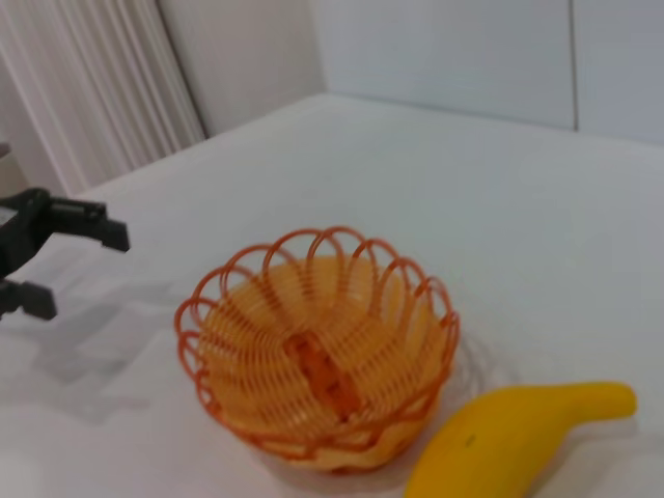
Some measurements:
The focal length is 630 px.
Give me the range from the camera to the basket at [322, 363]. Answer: 32.9 cm
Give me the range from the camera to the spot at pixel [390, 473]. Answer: 26.8 cm
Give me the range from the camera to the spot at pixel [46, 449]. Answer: 34.2 cm
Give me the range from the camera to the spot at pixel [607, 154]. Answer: 47.5 cm
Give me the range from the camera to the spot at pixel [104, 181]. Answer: 179.2 cm
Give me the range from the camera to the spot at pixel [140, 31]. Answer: 170.8 cm
